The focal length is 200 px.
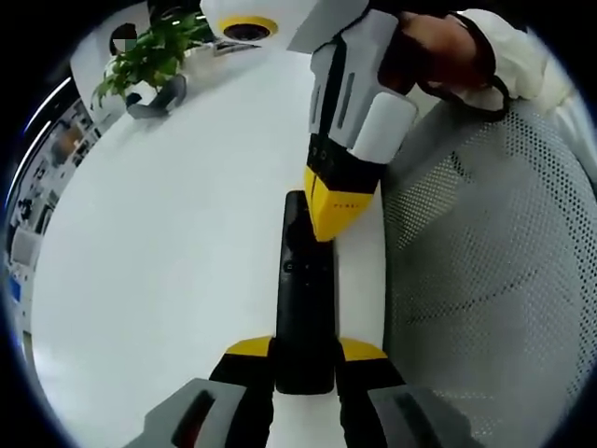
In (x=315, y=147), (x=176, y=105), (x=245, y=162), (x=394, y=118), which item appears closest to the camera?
(x=394, y=118)

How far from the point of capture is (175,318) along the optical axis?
0.128 meters

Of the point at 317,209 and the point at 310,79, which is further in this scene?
the point at 310,79

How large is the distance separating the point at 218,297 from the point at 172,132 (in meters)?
0.333

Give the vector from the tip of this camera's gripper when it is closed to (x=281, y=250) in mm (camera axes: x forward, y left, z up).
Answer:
(21, 18, 42)

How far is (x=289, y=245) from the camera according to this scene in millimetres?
145

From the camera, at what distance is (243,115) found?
0.259 meters

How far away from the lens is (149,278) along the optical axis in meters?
0.143

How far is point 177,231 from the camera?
0.165 meters

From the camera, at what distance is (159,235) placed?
163mm

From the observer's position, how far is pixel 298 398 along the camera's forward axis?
0.104 m

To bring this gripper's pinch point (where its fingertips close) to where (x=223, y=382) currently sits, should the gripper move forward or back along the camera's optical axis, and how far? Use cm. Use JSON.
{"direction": "back", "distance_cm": 6.8}

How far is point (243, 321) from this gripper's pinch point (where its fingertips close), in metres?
0.046

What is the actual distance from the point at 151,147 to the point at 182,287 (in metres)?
0.302

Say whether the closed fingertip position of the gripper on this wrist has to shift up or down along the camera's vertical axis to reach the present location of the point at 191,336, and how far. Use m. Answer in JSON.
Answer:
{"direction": "down", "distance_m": 0.026}

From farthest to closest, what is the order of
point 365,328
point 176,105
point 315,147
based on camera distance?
1. point 176,105
2. point 365,328
3. point 315,147

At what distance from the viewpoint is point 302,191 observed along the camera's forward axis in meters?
0.165

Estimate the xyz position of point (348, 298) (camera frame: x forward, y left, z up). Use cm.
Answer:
(13.5, -2.9, -4.2)

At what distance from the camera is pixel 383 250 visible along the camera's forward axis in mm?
149

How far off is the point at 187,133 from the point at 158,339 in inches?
11.92

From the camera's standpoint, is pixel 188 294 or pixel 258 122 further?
pixel 258 122

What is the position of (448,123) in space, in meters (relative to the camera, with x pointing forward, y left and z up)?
(0.110, -0.114, 0.095)

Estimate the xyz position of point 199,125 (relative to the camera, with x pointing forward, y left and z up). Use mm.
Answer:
(258, 188, 195)

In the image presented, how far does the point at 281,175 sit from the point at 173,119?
1.128 ft

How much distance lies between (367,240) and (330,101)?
0.107 metres

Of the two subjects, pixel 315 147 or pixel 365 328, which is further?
pixel 365 328

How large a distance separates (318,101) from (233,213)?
12.2 centimetres
